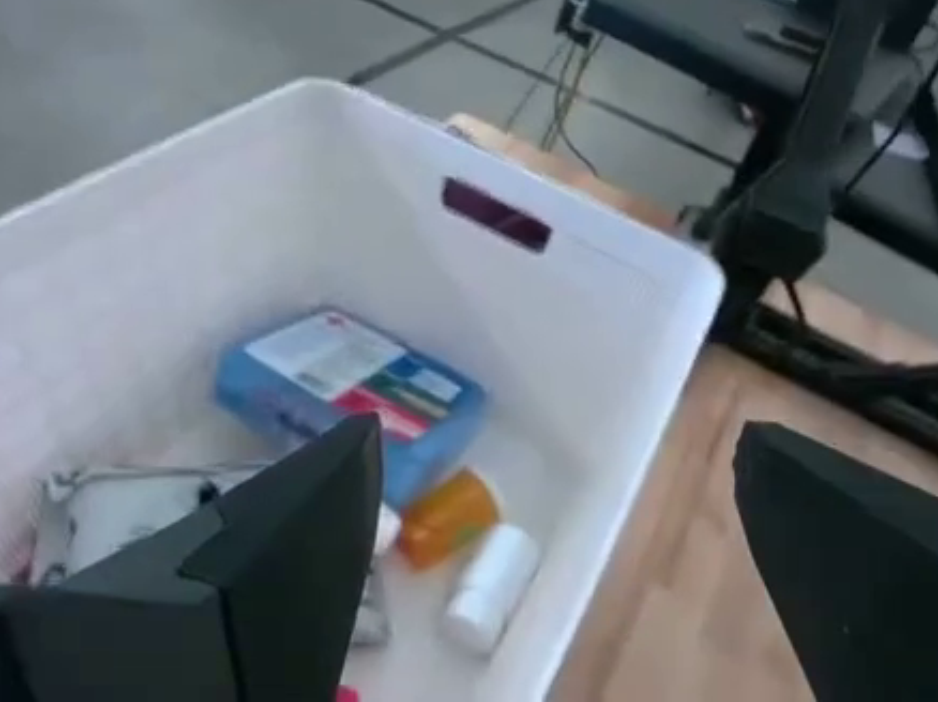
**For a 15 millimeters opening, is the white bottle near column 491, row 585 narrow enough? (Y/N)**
N

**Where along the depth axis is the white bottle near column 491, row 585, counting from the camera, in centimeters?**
approximately 40.8 centimeters

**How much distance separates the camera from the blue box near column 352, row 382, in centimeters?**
approximately 46.1 centimeters

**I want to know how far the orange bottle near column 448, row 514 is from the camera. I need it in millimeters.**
approximately 445 millimeters

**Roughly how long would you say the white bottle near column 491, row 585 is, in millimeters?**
approximately 77 millimeters

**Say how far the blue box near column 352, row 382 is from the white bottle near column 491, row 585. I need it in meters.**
approximately 0.157 meters

